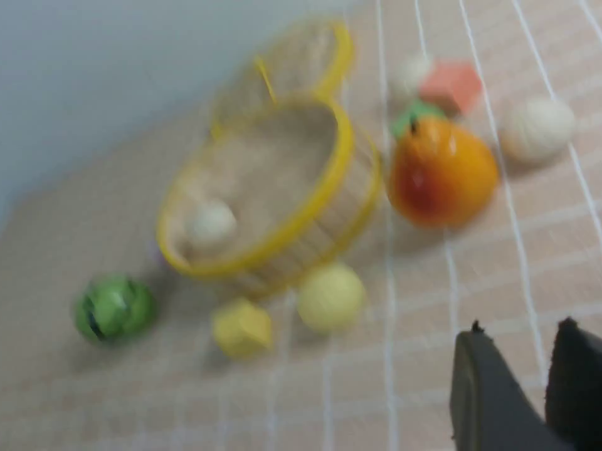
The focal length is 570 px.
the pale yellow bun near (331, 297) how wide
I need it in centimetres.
Around 5.3 centimetres across.
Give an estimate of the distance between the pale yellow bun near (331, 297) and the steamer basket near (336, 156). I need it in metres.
Roughly 0.113 metres.
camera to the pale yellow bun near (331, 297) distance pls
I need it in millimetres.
Somewhere near 410 millimetres.
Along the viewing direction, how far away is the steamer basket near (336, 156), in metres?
About 0.446 metres.
